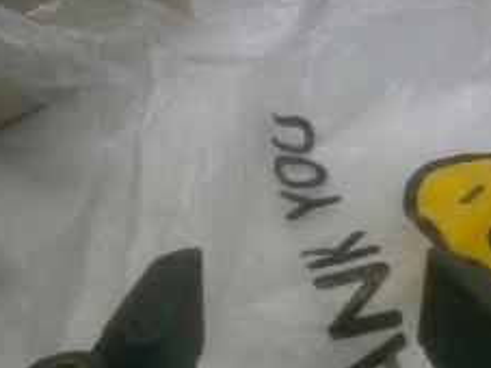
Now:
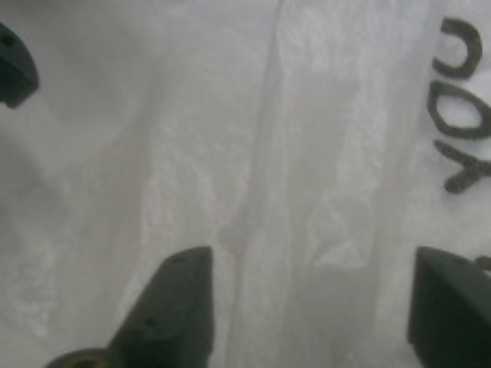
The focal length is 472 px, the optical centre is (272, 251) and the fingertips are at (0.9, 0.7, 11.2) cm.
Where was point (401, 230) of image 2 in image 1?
[256, 248]
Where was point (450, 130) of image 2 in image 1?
[293, 184]
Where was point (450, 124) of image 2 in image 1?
[293, 180]
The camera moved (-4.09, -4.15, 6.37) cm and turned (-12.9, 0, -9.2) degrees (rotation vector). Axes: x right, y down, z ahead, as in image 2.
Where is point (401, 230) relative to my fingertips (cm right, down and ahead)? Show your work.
Same point in image 1: (256, 248)
Lens distortion: small
With the camera's turn undone = (256, 248) rotated by (12.9, 0, 9.2) degrees = (265, 138)
Parallax in x = 265 - 401 = -136 px
Pixels from centre = 265 - 272 = -7 px
Depth = (focal length × move right - pixels from centre × move ahead) / parallax = (472 × (-4.09) - (-7) × 6.37) / (-136) = (-1930.48 - (-44.59)) / (-136) = -1885.89 / (-136) = 13.9 cm
Right of the camera = (x - centre x) × depth / focal length = (401 - 272) × 13.9 / 472 = 3.8 cm
Down from the camera = (y - centre y) × depth / focal length = (230 - 251) × 13.9 / 472 = -0.6 cm
From the fingertips = (right, down, depth) - fingertips = (3.8, -0.6, 13.9) - (0.9, 0.7, 11.2) = (2.9, -1.3, 2.7) cm
Between the fingers? no
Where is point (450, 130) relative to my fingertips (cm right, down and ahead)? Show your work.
Same point in image 1: (293, 184)
Lens distortion: small
With the camera's turn undone = (293, 184) rotated by (12.9, 0, 9.2) degrees = (314, 75)
Parallax in x = 314 - 450 = -136 px
Pixels from centre = 314 - 272 = 42 px
Depth = (focal length × move right - pixels from centre × move ahead) / parallax = (472 × (-4.09) - 42 × 6.37) / (-136) = (-1930.48 - 267.54) / (-136) = -2198.02 / (-136) = 16.2 cm
Right of the camera = (x - centre x) × depth / focal length = (450 - 272) × 16.2 / 472 = 6.1 cm
Down from the camera = (y - centre y) × depth / focal length = (130 - 251) × 16.2 / 472 = -4.2 cm
From the fingertips = (right, down, depth) - fingertips = (6.1, -4.2, 16.2) - (0.9, 0.7, 11.2) = (5.2, -4.9, 5.0) cm
Between the fingers? no
